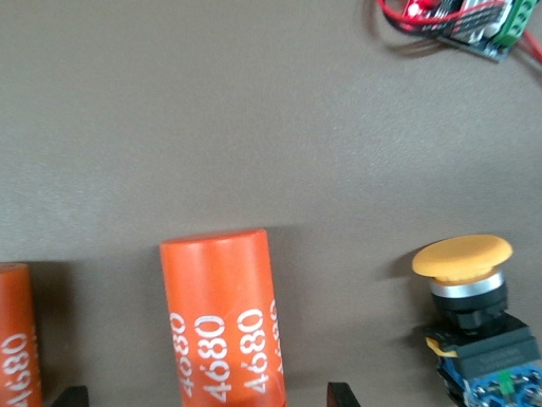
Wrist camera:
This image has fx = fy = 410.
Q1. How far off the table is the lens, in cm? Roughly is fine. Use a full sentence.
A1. The camera is 20cm above the table.

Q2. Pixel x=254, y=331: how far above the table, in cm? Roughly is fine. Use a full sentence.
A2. Pixel x=254, y=331 is 4cm above the table.

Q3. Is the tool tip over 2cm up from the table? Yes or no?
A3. Yes.

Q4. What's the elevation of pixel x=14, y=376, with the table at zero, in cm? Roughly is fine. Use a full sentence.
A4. Relative to the table, the height of pixel x=14, y=376 is 3cm.

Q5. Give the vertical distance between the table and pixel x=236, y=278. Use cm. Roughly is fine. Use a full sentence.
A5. Measured up from the table, pixel x=236, y=278 is at 4cm.

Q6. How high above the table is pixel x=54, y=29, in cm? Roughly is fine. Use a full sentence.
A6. Measured up from the table, pixel x=54, y=29 is at 0cm.

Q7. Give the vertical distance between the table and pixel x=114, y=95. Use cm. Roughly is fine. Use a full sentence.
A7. Pixel x=114, y=95 is 0cm above the table.

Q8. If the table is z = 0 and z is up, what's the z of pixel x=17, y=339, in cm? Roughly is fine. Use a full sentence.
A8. Relative to the table, the height of pixel x=17, y=339 is 3cm.

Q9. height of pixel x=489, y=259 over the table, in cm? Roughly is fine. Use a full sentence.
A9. Relative to the table, the height of pixel x=489, y=259 is 3cm.

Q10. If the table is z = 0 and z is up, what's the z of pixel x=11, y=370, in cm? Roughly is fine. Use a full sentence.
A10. Measured up from the table, pixel x=11, y=370 is at 3cm.

